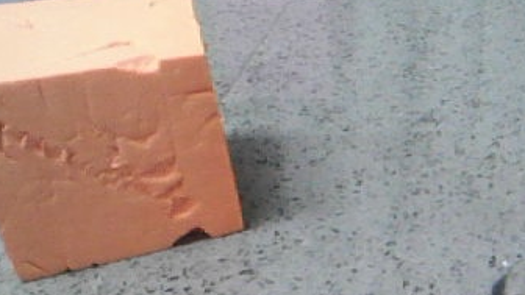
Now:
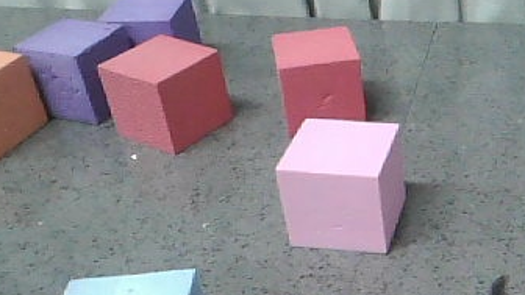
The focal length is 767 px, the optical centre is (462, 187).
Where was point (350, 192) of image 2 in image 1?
out of view
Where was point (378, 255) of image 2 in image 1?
out of view
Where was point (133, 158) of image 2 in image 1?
out of view
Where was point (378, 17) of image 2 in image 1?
out of view
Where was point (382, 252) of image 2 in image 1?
out of view
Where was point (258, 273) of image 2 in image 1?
hidden
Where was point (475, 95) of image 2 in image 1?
out of view
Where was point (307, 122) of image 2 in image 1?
out of view
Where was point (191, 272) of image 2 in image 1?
out of view
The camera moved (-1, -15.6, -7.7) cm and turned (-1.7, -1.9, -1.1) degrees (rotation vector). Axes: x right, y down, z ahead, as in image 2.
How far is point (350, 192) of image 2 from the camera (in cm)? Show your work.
Same point in image 1: out of view, so can't triangulate
Estimated depth ≈ 45.6 cm
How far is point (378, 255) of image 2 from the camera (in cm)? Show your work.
Same point in image 1: out of view, so can't triangulate
Estimated depth ≈ 48.2 cm
